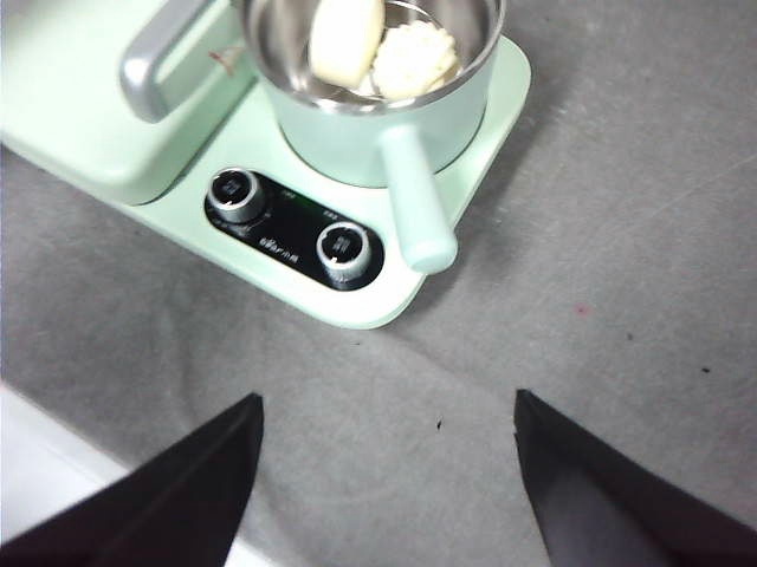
Which way and how far, horizontally and vertically, to line the fingers up with the smooth oblong bun at pixel (x=345, y=39)?
=> left by 1.0 inches / up by 3.6 inches
side-to-side offset of the ridged dome bun at pixel (x=413, y=57) from fingertips
=> right by 0.6 inches
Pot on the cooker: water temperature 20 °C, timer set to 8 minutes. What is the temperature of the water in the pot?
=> The water in the pot is at 20 °C.
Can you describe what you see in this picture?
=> A pale green countertop cooker with two control knobs sits on a grey surface, its handled pot holding two cream-coloured bun-like items, with the dark fingers of a gripper at the bottom of the view.
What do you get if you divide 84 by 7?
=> 84 divided by 7 is 12.
depth of the ridged dome bun at pixel (x=413, y=57)
=> 12.8 inches
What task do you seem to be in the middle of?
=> It looks like you're putting bun-like food into a pot or taking it out.
